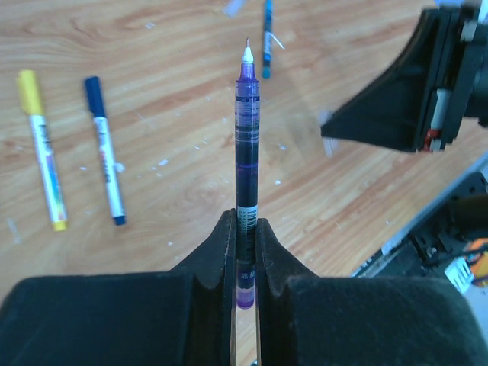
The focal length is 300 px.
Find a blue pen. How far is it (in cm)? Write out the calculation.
Position in the image: (92, 83)
Edge pixels: (90, 77), (119, 224)
Span in the image = sqrt((119 - 90)^2 + (224 - 77)^2) = 150 px
True span ≈ 13.8 cm
Depth = focal length * true span / span in the image = 300 * 13.8 / 150 = 27.6 cm
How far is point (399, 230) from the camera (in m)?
0.391
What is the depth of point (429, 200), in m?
0.425
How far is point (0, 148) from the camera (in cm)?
24.2
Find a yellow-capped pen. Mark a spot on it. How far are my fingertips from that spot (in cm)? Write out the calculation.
Where the fingertips would meet: at (247, 222), depth ≈ 14.9 cm
Yellow-capped pen: at (29, 91), depth ≈ 25.0 cm
Forward = object depth - fingertip depth = 25.0 - 14.9 = 10.1 cm
Right of the fingertips ≈ -18.6 cm
Down from the fingertips ≈ -9.8 cm
Total distance = sqrt(forward^2 + right^2 + down^2) = sqrt(10.1^2 + (-18.6)^2 + (-9.8)^2) = 23.3 cm
